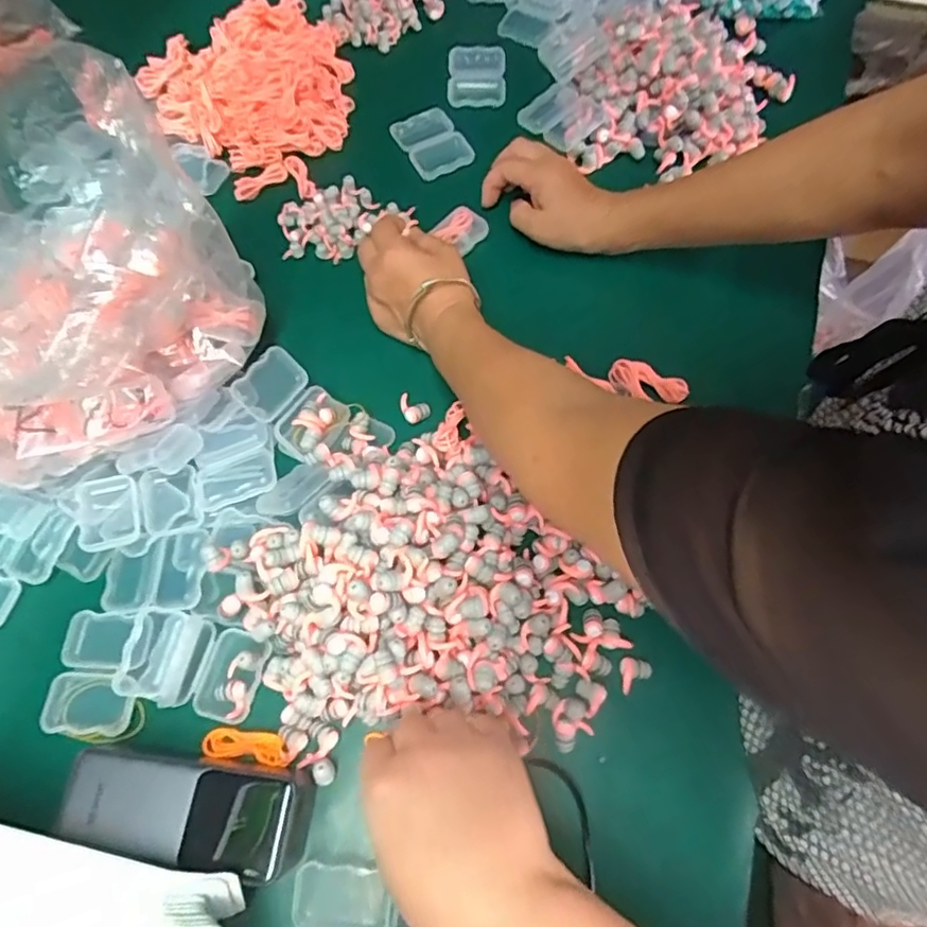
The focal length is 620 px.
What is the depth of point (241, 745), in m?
0.386
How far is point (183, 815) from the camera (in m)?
0.335
